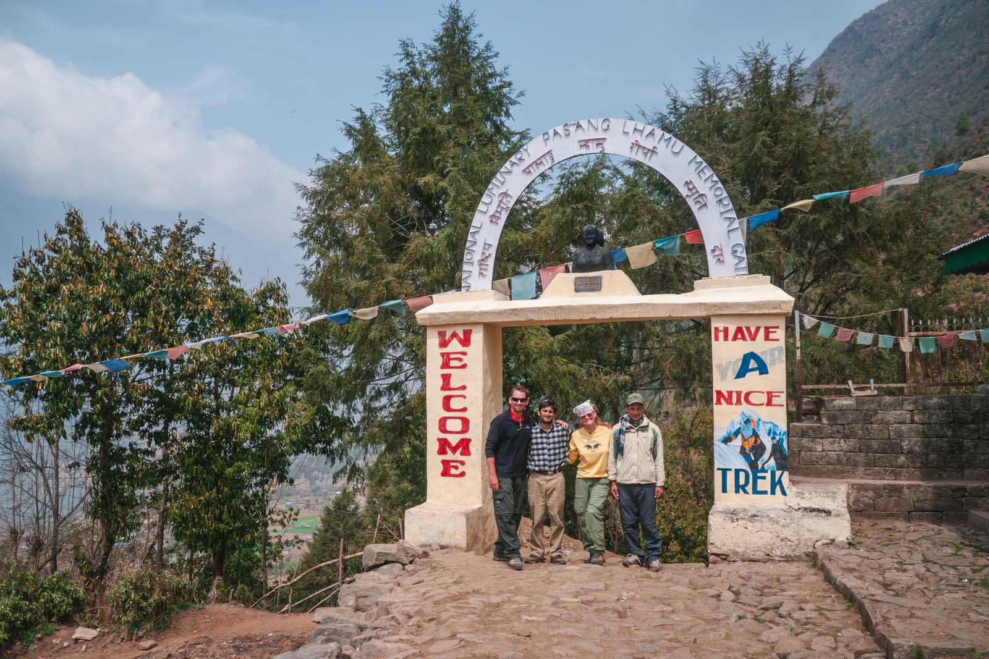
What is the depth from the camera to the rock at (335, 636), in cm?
479.7
